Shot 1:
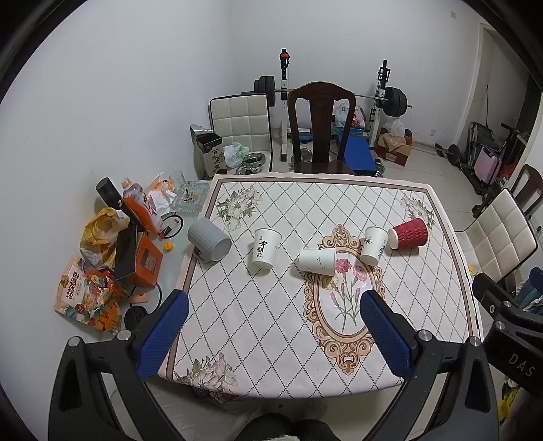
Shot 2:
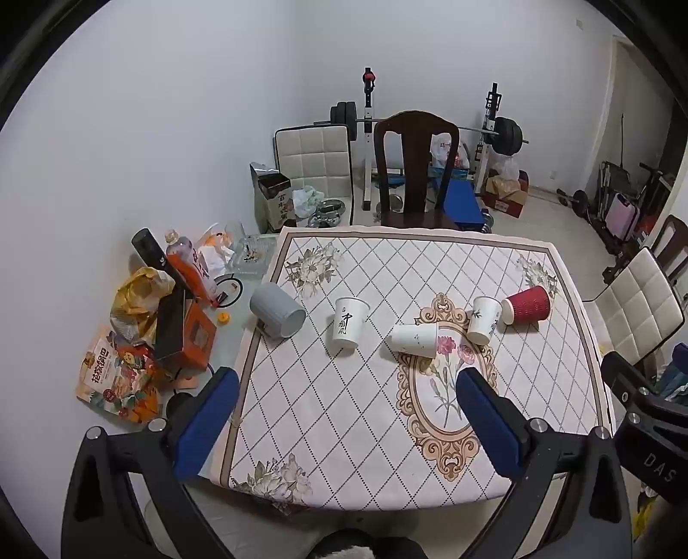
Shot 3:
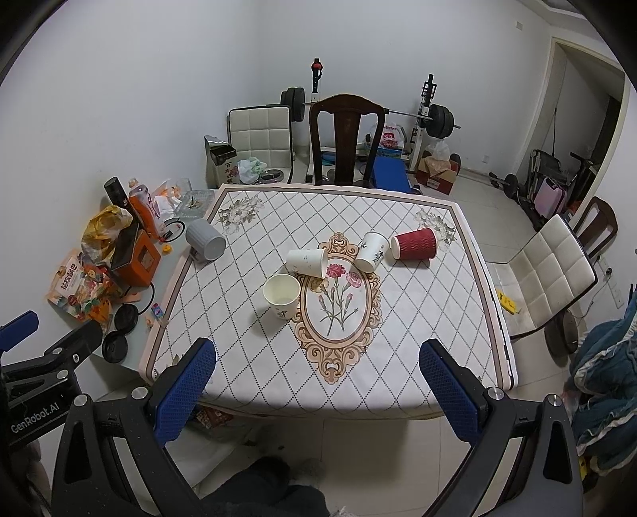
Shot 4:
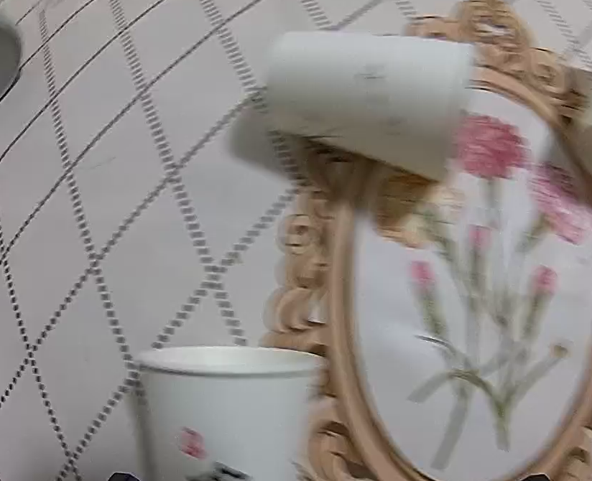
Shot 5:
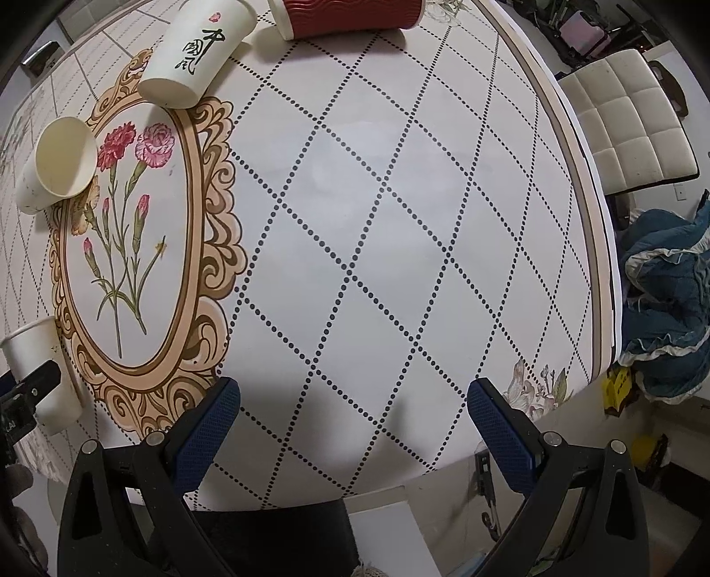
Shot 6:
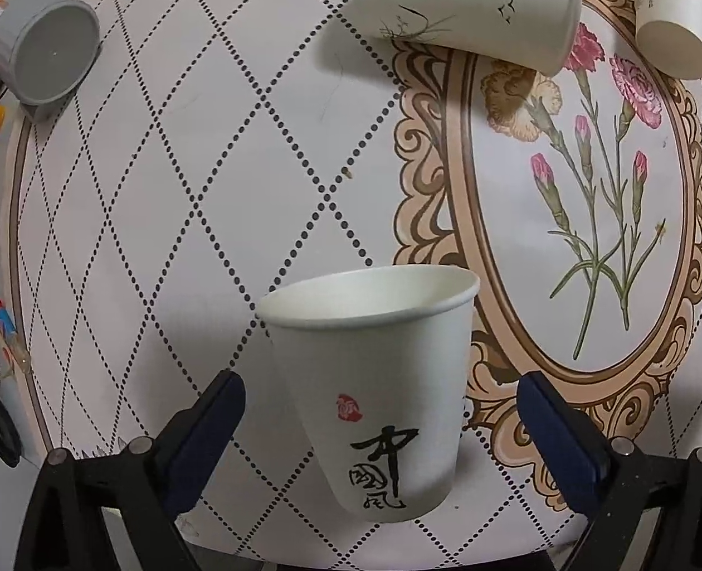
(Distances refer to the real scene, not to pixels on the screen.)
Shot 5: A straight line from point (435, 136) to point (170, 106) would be 206 millimeters long.
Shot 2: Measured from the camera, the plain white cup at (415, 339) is 477 millimeters away.
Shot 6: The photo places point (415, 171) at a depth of 143 millimeters.
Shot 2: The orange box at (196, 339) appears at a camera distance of 497 millimeters.
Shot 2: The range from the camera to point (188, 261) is 524 millimeters.
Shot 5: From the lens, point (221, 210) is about 154 millimeters away.
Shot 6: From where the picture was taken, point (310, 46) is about 141 millimeters away.
